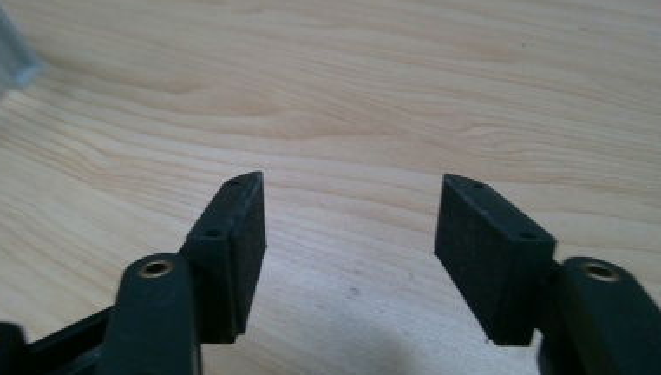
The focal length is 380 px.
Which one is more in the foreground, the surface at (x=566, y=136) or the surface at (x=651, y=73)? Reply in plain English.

The nearer one is the surface at (x=566, y=136).

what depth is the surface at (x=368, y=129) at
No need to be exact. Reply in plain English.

About 20 centimetres.

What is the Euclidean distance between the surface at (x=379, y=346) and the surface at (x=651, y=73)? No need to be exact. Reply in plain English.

24 centimetres or so.

